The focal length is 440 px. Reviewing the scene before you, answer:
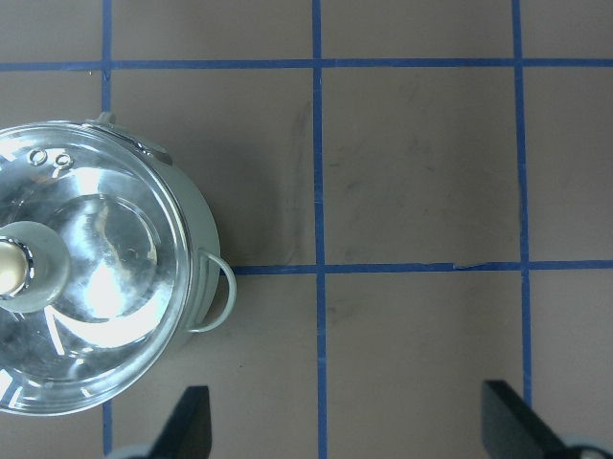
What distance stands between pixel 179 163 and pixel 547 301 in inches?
17.71

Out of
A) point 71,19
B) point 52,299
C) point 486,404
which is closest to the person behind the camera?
point 486,404

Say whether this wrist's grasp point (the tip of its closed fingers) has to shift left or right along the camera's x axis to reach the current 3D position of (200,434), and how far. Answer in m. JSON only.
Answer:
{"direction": "left", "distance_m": 0.044}

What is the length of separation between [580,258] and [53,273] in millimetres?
535

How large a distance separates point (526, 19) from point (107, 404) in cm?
65.4

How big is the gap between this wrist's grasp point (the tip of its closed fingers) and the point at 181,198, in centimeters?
27.1

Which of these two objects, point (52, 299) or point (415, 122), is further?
point (415, 122)

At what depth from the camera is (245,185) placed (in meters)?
0.503

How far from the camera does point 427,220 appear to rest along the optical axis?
0.507 meters

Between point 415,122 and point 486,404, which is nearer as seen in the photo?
point 486,404

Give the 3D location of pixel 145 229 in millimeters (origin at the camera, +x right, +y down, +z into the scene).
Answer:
(-168, 3, 445)

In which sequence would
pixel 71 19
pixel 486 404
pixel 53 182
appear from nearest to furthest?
1. pixel 486 404
2. pixel 53 182
3. pixel 71 19

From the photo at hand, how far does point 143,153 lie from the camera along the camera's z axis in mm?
380

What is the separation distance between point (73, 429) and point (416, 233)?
0.448 metres

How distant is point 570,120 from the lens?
513mm

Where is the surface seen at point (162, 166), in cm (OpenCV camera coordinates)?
(-13.5, -5.4, 39.7)

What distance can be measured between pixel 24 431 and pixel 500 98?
66.4 centimetres

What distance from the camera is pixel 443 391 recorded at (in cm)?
50.5

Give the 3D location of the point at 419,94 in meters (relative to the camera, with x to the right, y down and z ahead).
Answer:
(0.123, -0.153, 0.509)

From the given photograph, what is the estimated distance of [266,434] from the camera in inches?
19.69

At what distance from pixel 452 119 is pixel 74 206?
421mm

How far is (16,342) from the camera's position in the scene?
0.406 metres

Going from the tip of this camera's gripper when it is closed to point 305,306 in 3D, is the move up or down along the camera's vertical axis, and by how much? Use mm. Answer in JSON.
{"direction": "down", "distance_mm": 31}

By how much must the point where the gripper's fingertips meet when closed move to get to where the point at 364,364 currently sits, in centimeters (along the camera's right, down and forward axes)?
(4.8, 9.7, 34.4)

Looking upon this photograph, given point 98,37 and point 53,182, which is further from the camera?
point 98,37

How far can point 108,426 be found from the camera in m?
0.498

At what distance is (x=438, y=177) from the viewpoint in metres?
0.508
